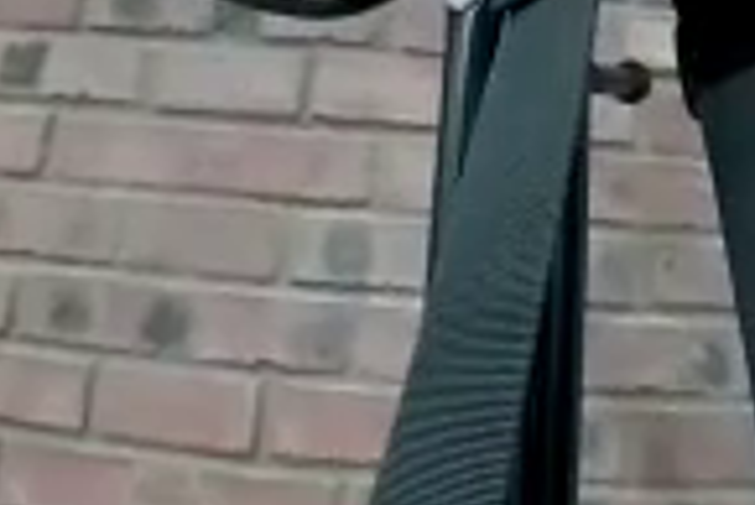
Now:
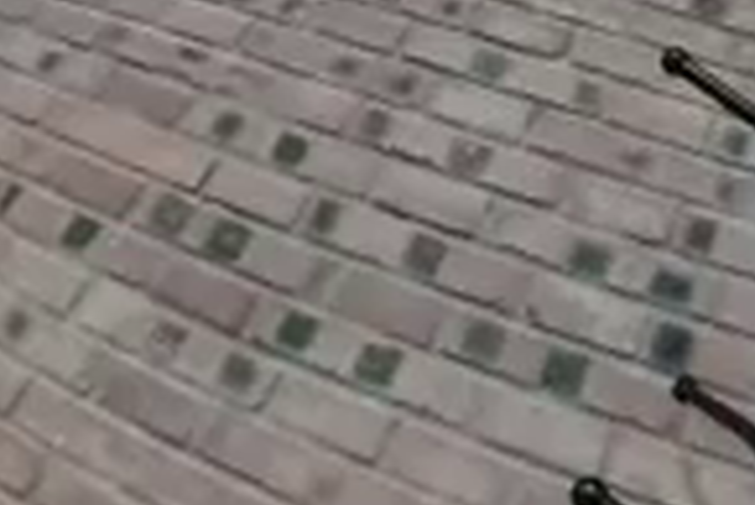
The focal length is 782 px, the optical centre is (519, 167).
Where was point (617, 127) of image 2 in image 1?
out of view
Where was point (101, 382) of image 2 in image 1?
out of view
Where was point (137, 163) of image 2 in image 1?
out of view
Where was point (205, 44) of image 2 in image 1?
out of view
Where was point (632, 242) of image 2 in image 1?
out of view
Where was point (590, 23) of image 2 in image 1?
out of view
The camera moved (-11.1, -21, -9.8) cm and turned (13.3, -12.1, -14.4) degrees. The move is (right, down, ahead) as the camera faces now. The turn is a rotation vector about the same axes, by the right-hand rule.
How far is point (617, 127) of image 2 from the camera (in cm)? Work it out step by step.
In image 1: out of view, so can't triangulate
Depth: about 84.6 cm
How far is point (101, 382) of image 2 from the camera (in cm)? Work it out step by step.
In image 1: out of view, so can't triangulate
Depth: about 70.5 cm
